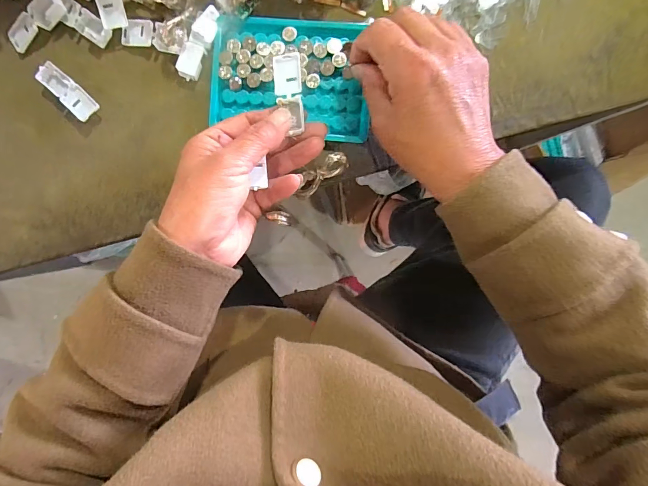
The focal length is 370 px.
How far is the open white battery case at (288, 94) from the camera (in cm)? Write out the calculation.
Edge pixels: (286, 53), (291, 136)
Physical size ≈ 5.9 cm
Apparent size = √((291 - 286)² + (136 - 53)²) = 83 px
Distance from the camera = focal length · physical size / apparent size = 370 · 5.9 / 83 = 26.3 cm
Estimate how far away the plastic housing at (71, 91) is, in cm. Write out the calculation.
Edge pixels: (40, 65), (91, 116)
Physical size ≈ 5.9 cm
Apparent size = √((91 - 40)² + (116 - 65)²) = 72 px
Distance from the camera = focal length · physical size / apparent size = 370 · 5.9 / 72 = 30.3 cm
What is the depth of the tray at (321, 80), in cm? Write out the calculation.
Edge pixels: (209, 109), (368, 109)
Physical size ≈ 12.9 cm
Apparent size = 368 - 209 = 159 px
Distance from the camera = focal length · physical size / apparent size = 370 · 12.9 / 159 = 30.0 cm
